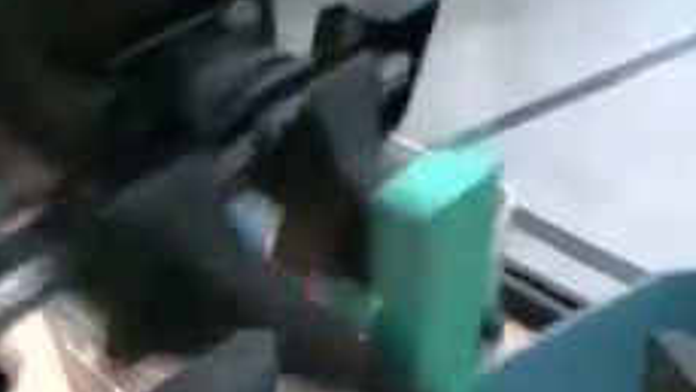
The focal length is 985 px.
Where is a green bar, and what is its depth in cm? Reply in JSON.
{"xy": [433, 265], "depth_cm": 20.0}
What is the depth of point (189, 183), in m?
0.22
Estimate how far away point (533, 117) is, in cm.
274.2
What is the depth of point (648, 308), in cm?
39.4
